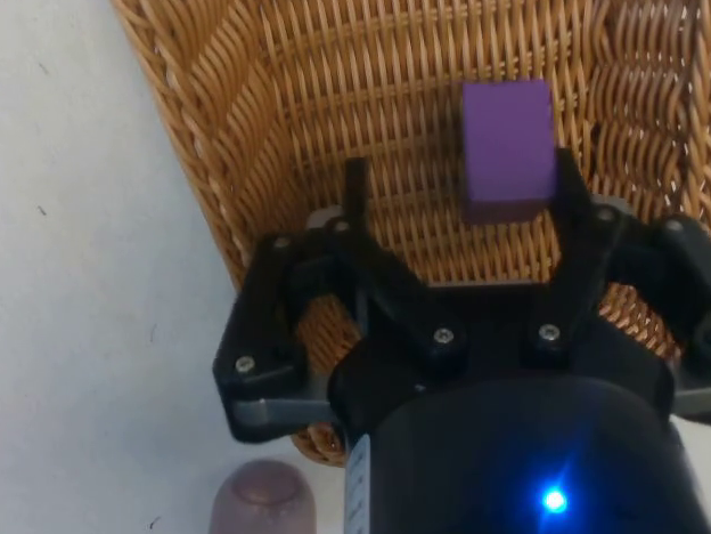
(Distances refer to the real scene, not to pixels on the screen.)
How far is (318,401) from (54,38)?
206mm

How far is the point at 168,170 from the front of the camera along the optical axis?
310 millimetres

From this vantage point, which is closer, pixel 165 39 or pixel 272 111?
pixel 165 39

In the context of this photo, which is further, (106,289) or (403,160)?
(106,289)

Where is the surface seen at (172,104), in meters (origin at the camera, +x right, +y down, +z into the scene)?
(-0.059, -0.053, 0.227)

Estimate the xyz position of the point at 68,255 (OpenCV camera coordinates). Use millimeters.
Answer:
(-137, -6, 334)

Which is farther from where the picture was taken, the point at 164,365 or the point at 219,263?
the point at 164,365

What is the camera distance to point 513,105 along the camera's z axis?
20.9 cm

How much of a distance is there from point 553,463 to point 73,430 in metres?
0.364

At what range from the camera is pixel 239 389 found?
14.2 centimetres

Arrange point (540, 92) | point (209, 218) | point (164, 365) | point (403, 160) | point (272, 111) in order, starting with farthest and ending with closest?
point (164, 365), point (403, 160), point (272, 111), point (209, 218), point (540, 92)

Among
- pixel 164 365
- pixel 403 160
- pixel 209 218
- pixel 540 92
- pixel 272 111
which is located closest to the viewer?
pixel 540 92

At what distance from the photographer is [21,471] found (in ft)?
1.401

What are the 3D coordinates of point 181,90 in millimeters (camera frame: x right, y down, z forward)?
(-55, -56, 223)

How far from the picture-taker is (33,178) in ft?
1.014

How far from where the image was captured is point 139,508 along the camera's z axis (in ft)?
1.492

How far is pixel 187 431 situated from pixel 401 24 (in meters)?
0.266

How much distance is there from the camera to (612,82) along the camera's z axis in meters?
0.281

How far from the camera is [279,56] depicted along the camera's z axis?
0.277 meters

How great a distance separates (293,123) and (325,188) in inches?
1.31

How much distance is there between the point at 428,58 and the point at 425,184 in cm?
5.6

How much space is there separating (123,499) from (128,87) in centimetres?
28.1

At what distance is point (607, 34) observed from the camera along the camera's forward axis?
0.277 meters
